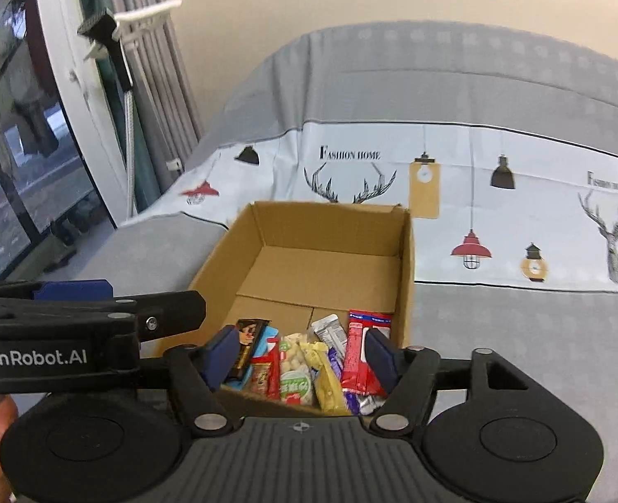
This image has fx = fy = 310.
What distance is point <404, 172> from the camera at? (Unit: cm) Just the number. -> 57.0
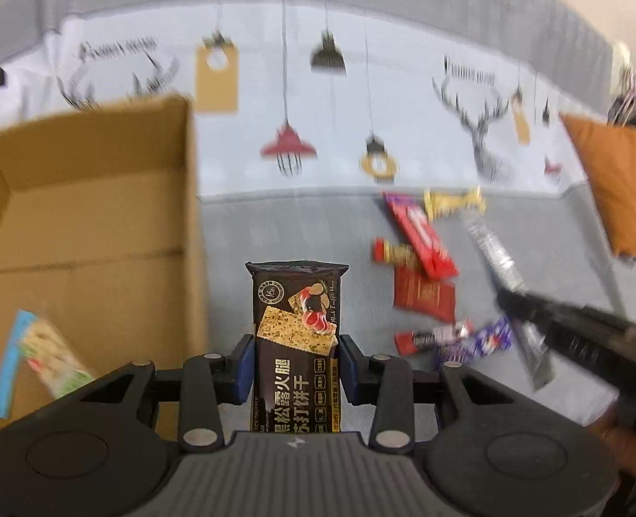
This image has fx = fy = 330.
What distance is point <406, 92> from the camera at? (Unit: cm) Just the number. -> 48.4
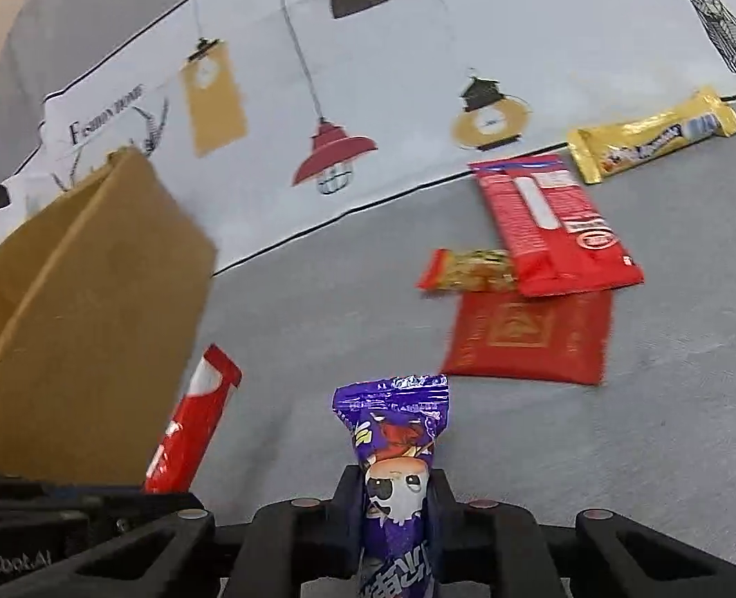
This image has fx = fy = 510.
What distance is point <412, 126> from the camera at? (Unit: cm) Just the number. -> 40.6
